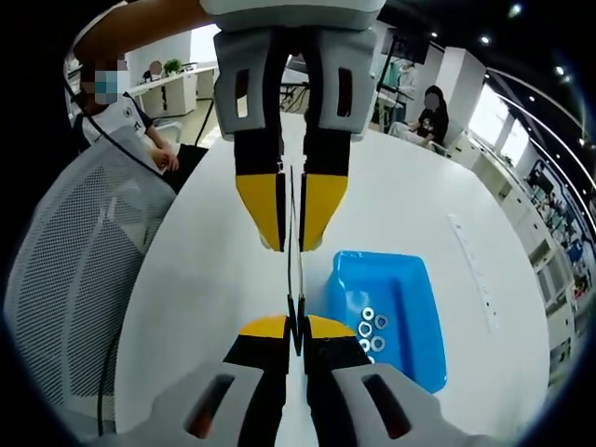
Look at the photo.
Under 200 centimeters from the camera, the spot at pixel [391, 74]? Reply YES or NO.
YES
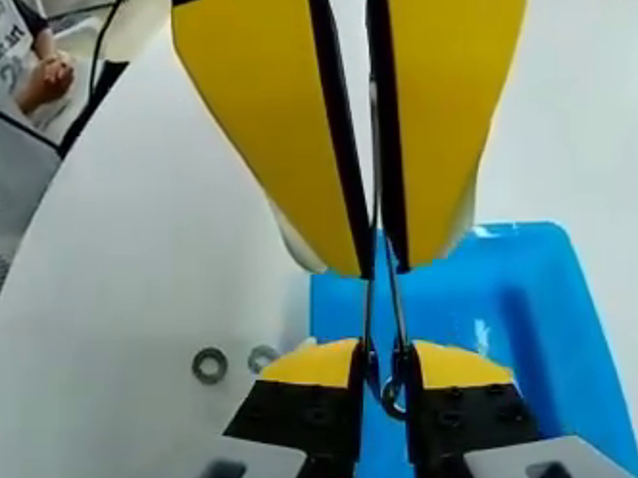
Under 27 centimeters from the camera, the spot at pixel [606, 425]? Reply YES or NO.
YES
